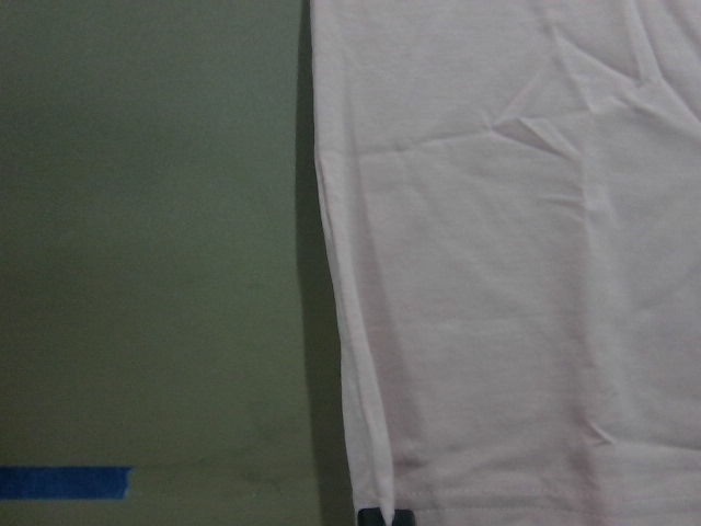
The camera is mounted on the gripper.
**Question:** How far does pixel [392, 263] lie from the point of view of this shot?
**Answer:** about 178 mm

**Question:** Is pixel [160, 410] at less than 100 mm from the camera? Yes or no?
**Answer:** no

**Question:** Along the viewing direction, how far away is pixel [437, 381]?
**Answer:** about 175 mm

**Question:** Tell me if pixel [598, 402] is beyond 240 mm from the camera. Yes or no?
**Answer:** no

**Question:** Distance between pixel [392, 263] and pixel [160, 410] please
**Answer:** about 91 mm

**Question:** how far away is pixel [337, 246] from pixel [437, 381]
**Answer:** about 58 mm

